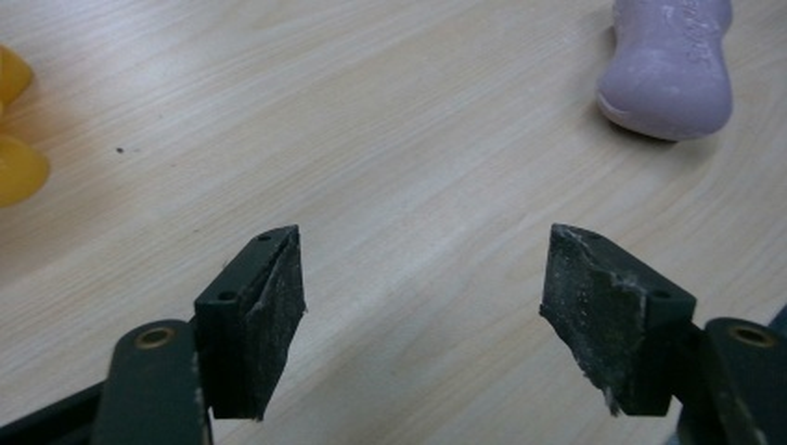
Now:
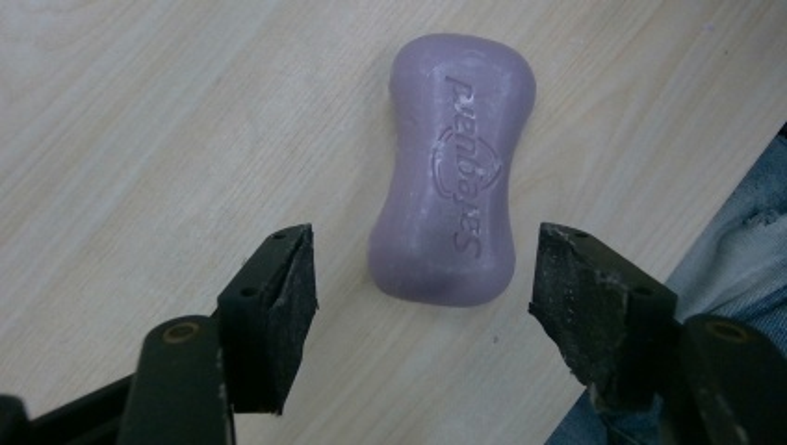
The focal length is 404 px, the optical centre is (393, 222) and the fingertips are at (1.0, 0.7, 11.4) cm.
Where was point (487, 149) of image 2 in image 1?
[707, 16]
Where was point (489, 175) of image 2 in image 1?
[711, 29]
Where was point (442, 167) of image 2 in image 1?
[672, 18]
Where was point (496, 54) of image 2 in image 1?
out of view
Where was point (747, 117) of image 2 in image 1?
out of view
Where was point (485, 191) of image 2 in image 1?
[709, 37]
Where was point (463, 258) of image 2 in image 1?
[696, 67]
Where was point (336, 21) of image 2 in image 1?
out of view
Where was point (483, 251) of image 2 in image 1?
[712, 66]
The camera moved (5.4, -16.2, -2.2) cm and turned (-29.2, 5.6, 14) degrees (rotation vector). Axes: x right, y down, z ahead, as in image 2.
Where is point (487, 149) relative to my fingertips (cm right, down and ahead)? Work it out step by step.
Same point in image 1: (707, 16)
Lens distortion: small
Without the rotation = (707, 16) rotated by (29.2, -5.6, -14) degrees = (703, -470)
Parallax in y = -470 - 149 = -619 px
Pixels from centre = -470 - 222 = -692 px
Depth = (focal length * move down - pixels from centre * move ahead) / parallax = (404 * (-16.2) - (-692) * (-2.2)) / (-619) = (-6544.8 - 1522.4) / (-619) = -8067.2 / (-619) = 13.0 cm
Right of the camera = (x - centre x) * depth / focal length = (487 - 393) * 13.0 / 404 = 3.0 cm
Down from the camera = (y - centre y) * depth / focal length = (149 - 222) * 13.0 / 404 = -2.3 cm
Offset = (right, down, depth) - fingertips = (3.0, -2.3, 13.0) - (1.0, 0.7, 11.4) = (2.0, -3.0, 1.6) cm
Between the fingers? no
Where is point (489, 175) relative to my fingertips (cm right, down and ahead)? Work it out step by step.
Same point in image 1: (711, 29)
Lens distortion: small
Without the rotation = (711, 29) rotated by (29.2, -5.6, -14) degrees = (705, -438)
Parallax in y = -438 - 175 = -613 px
Pixels from centre = -438 - 222 = -660 px
Depth = (focal length * move down - pixels from centre * move ahead) / parallax = (404 * (-16.2) - (-660) * (-2.2)) / (-613) = (-6544.8 - 1452) / (-613) = -7996.8 / (-613) = 13.0 cm
Right of the camera = (x - centre x) * depth / focal length = (489 - 393) * 13.0 / 404 = 3.1 cm
Down from the camera = (y - centre y) * depth / focal length = (175 - 222) * 13.0 / 404 = -1.5 cm
Offset = (right, down, depth) - fingertips = (3.1, -1.5, 13.0) - (1.0, 0.7, 11.4) = (2.1, -2.2, 1.6) cm
Between the fingers? no
